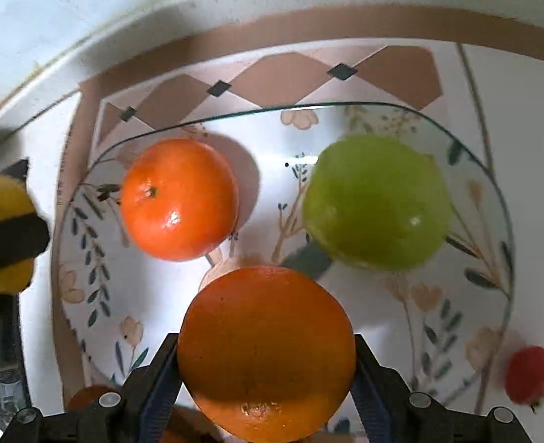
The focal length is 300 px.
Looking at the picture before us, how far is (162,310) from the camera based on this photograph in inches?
6.84

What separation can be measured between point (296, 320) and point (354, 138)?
0.070 metres

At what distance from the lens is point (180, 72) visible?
207mm

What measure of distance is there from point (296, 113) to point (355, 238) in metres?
0.073

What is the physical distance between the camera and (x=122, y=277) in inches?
7.33

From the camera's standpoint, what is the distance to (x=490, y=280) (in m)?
0.111

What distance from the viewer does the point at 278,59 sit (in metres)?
0.184

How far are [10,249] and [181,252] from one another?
8.0 centimetres

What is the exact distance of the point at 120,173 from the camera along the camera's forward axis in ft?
0.613

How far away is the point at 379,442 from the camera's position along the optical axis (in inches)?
2.39

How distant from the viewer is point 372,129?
0.451 ft

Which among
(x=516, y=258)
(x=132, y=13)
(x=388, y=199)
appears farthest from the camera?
(x=132, y=13)

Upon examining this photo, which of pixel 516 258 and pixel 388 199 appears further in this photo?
pixel 516 258

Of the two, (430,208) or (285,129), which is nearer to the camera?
(430,208)

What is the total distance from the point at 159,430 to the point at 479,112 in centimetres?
21.3

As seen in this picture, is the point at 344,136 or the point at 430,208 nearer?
the point at 430,208

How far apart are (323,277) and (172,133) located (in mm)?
116

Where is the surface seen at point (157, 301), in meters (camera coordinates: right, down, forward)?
(-0.072, 0.048, 0.176)

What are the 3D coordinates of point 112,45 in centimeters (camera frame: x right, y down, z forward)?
(-13.2, -15.5, 20.2)

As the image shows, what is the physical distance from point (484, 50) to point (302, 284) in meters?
0.200

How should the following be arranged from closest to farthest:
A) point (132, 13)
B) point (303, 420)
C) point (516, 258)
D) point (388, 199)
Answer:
point (303, 420) < point (388, 199) < point (516, 258) < point (132, 13)

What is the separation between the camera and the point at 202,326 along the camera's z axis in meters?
0.085

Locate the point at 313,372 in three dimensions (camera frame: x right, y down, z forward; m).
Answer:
(0.012, 0.041, 0.077)
